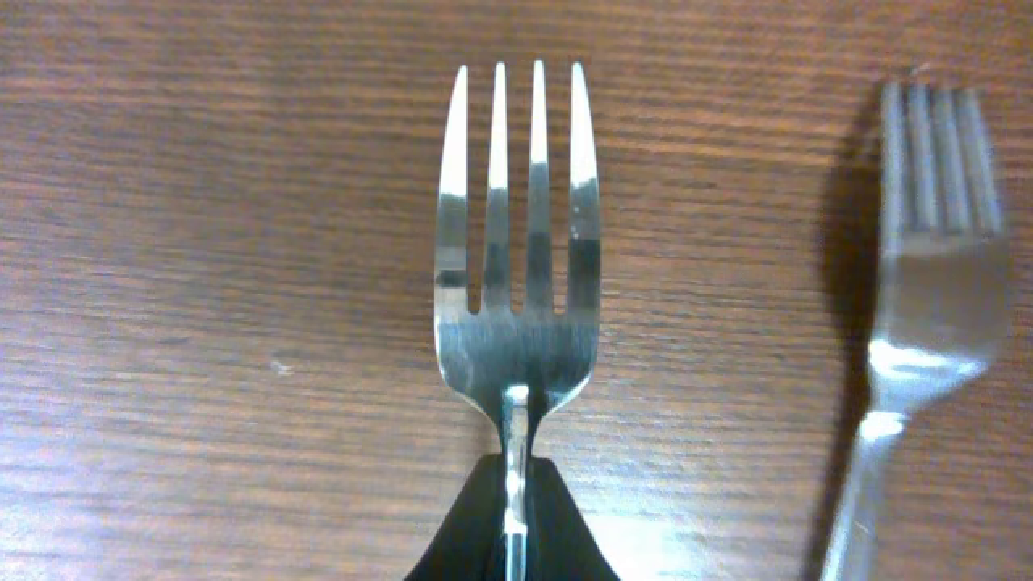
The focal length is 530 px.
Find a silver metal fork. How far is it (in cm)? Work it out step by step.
Pixel: (514, 357)
Edges: (434, 321), (598, 321)
Size in the image = 598 - 434 = 164 px
Physical size ~ 2.9 cm
Depth = focal length * physical size / size in the image = 530 * 2.9 / 164 = 9.4 cm
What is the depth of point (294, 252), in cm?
11.3
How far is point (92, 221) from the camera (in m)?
0.112
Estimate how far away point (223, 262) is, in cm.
11.3
